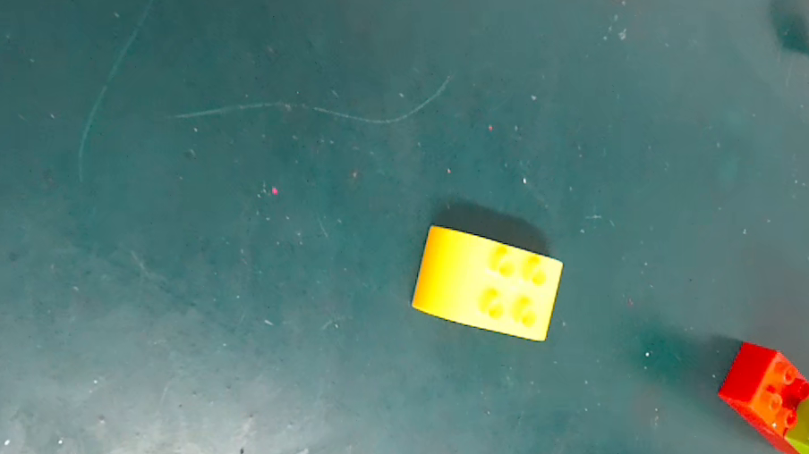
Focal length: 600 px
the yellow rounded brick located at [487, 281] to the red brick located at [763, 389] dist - 178 mm
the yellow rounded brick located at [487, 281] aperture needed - 32 mm
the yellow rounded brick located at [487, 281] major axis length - 57 mm
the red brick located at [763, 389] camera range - 304 mm
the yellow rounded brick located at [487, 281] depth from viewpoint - 233 mm
